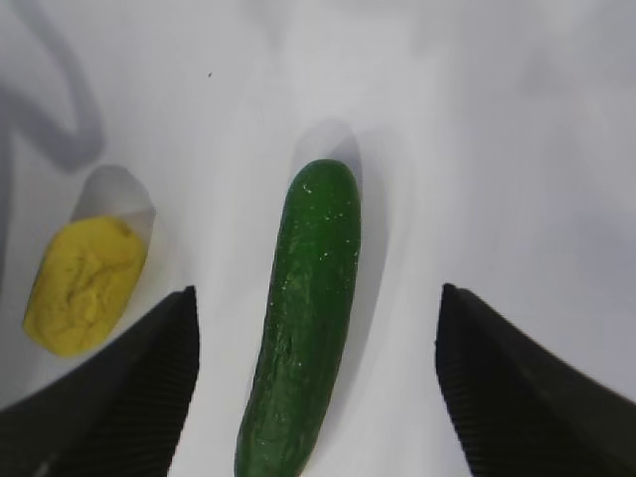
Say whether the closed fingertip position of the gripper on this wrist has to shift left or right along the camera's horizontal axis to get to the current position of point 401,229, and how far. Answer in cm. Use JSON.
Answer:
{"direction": "right", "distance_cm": 4.6}

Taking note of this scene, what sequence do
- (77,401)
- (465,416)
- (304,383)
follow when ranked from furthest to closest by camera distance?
(304,383), (465,416), (77,401)

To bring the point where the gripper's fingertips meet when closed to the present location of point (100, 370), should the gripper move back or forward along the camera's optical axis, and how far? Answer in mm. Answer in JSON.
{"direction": "back", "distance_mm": 39}

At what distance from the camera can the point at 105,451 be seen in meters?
0.072

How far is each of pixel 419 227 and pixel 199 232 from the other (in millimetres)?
122

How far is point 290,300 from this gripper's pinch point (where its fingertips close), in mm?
109

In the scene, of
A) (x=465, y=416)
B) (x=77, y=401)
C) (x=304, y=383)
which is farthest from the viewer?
(x=304, y=383)

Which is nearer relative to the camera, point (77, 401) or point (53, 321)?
point (77, 401)

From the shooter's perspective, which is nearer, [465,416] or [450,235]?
[465,416]

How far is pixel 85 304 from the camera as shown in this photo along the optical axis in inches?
9.16

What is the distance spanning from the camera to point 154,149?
272 millimetres

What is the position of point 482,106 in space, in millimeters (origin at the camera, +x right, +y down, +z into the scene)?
(86, -60, 260)

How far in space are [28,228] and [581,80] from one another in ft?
1.020

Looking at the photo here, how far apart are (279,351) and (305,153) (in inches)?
4.17

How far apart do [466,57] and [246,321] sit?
0.609ft

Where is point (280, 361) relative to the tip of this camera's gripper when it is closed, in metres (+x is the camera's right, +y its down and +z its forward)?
(-0.017, 0.040, 0.107)

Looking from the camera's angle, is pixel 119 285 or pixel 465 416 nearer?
pixel 465 416

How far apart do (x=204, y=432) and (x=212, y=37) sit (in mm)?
220

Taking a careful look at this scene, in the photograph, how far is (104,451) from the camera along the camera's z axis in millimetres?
71

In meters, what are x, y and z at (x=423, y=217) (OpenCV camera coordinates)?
(0.056, -0.002, 0.264)

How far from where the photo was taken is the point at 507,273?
262 mm

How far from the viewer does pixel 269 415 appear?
22.9 cm

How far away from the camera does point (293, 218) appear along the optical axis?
235 millimetres

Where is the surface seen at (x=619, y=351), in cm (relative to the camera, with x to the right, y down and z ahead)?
(15.7, 6.9, 25.7)

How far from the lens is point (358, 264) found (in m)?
0.268

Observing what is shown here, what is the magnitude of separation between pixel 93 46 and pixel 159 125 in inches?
2.27

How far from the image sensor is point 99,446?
0.070 metres
